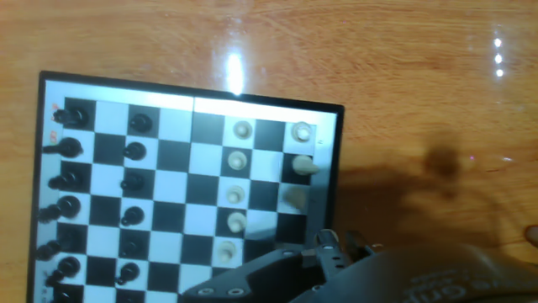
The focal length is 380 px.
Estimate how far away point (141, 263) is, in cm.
27.9
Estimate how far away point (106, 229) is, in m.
0.28
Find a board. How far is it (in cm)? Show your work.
Position in the image: (180, 231)
Edges: (33, 186), (332, 207)
Span in pixels = √((332 − 33)² + (207 − 186)²) = 300 px
Real span ≈ 21.7 cm
Depth = focal length × real span ÷ span in pixels = 380 × 21.7 ÷ 300 = 27.5 cm
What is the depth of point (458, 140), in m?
0.30
